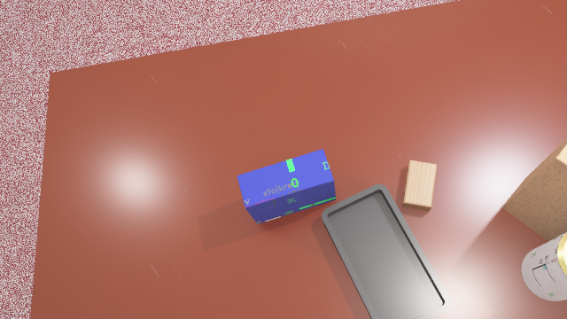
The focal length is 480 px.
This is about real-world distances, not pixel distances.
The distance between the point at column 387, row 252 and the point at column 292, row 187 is 16 centimetres.
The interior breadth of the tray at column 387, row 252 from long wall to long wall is 8 centimetres.
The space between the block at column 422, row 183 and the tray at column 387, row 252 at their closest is 1 centimetre.
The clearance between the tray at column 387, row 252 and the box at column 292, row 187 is 1 centimetre.
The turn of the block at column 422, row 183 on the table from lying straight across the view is 77°.
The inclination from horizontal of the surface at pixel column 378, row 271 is 0°.
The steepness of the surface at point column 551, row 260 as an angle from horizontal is 90°.
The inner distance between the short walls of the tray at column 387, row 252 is 16 centimetres.
